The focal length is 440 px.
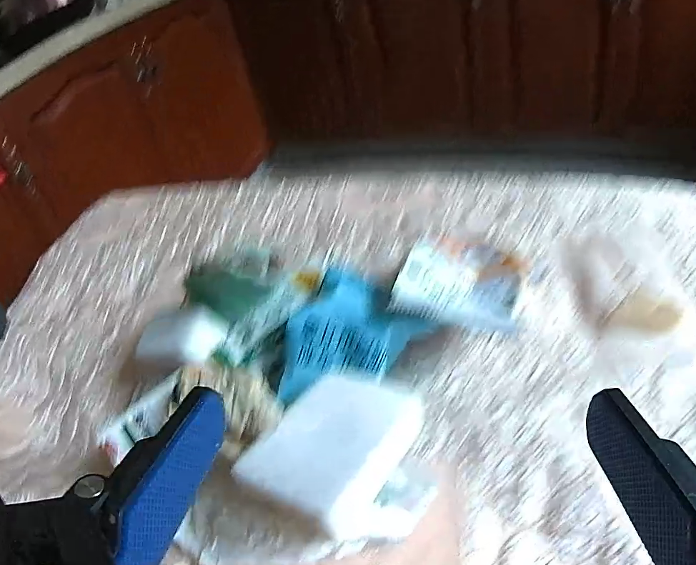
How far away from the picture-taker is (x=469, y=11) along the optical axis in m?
1.03

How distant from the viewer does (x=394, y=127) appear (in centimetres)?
138.6

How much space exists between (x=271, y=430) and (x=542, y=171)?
1.34 metres

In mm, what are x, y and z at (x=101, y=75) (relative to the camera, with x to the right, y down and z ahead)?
(-585, -466, 827)

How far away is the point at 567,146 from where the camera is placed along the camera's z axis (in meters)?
1.25

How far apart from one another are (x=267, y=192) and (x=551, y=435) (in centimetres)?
38.4

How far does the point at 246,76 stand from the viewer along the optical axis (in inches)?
53.65

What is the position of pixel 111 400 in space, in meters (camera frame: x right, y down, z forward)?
(-0.198, 0.097, 0.321)

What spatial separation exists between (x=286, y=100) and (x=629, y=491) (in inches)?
59.76

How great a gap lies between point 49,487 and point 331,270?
0.947 ft

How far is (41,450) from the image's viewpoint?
292 millimetres

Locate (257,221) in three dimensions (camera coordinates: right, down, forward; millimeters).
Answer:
(-94, -62, 450)

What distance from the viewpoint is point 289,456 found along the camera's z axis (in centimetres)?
19.1

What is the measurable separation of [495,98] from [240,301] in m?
1.20

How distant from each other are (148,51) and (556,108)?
1.18 meters

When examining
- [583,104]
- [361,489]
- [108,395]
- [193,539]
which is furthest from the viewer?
[583,104]

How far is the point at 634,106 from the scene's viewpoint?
106.8 cm

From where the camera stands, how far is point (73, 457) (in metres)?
0.28

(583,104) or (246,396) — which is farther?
(583,104)

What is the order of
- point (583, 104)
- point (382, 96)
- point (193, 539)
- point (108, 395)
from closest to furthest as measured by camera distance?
point (193, 539), point (108, 395), point (583, 104), point (382, 96)

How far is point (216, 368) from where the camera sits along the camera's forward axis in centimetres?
25.5

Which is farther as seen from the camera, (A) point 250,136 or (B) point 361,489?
(A) point 250,136
